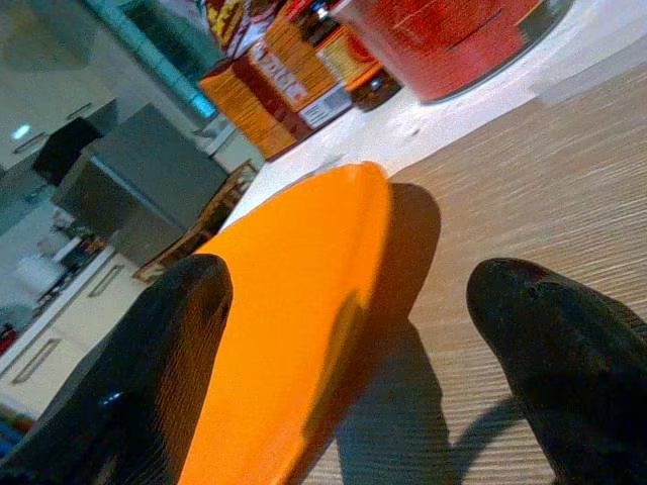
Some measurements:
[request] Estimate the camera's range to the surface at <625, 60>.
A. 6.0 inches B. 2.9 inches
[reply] A
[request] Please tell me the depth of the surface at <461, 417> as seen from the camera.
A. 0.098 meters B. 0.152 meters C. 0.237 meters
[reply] A
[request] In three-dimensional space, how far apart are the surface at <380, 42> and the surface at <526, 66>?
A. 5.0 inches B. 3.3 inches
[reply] B
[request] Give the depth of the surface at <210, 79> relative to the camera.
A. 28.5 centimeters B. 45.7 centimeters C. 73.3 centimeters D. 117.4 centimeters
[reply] B
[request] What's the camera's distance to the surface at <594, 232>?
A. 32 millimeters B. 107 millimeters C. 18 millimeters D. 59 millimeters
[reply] B
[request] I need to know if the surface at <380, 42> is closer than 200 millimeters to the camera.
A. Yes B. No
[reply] B
